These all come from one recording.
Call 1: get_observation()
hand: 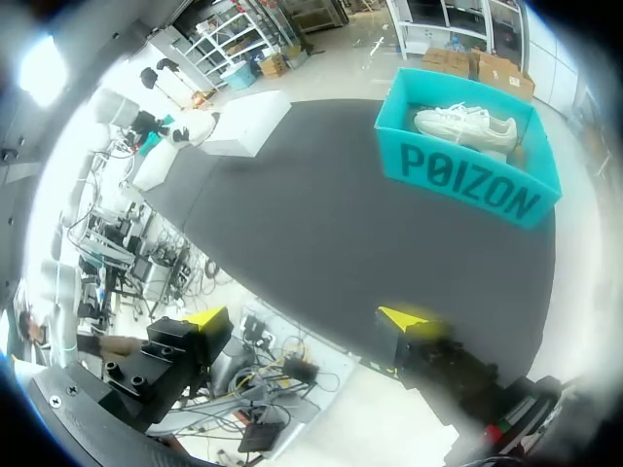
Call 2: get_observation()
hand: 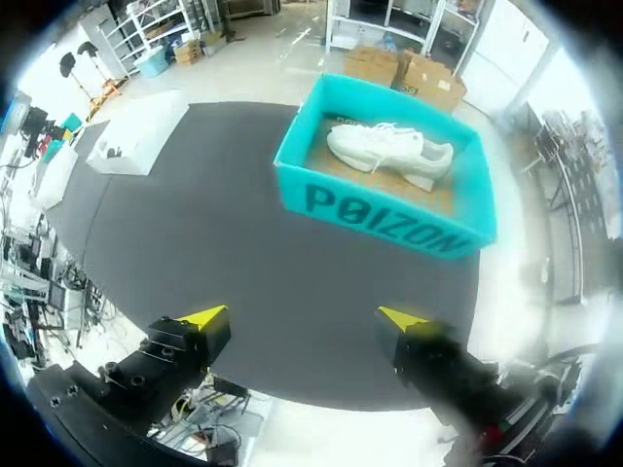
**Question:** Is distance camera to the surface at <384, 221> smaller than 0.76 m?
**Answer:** Yes

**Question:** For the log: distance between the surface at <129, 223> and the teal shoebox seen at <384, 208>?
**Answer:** 0.637 m

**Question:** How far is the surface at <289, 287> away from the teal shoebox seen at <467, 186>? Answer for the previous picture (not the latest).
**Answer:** 0.449 m

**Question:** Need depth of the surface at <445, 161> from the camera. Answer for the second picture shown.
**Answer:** 0.337 m

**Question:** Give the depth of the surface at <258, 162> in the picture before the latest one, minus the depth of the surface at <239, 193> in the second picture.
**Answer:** 0.231 m

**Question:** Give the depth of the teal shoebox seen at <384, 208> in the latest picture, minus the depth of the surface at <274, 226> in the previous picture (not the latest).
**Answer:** -0.252 m

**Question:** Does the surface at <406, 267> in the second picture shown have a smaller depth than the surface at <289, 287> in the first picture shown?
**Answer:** Yes

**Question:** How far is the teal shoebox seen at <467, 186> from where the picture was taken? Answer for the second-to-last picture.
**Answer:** 0.305 m

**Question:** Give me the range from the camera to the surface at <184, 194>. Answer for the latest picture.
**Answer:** 0.444 m

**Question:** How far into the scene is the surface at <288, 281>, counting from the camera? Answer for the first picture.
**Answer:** 0.471 m

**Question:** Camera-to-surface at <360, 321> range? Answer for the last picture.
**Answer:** 0.365 m

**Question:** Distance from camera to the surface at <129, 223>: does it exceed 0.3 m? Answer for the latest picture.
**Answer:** Yes

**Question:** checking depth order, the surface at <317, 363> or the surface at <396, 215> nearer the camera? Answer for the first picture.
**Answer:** The surface at <396, 215>

